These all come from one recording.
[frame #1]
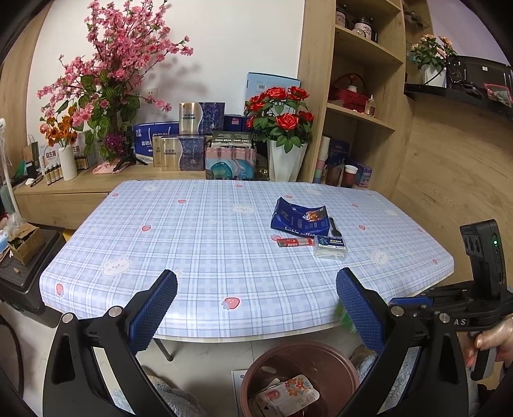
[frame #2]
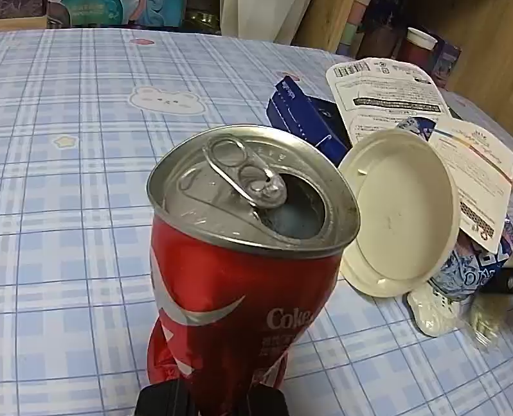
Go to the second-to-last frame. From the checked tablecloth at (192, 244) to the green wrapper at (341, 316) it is 34 centimeters.
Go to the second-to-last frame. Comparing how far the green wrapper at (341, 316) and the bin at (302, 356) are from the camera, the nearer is the green wrapper.
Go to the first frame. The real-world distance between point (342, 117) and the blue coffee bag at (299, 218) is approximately 85 centimeters.
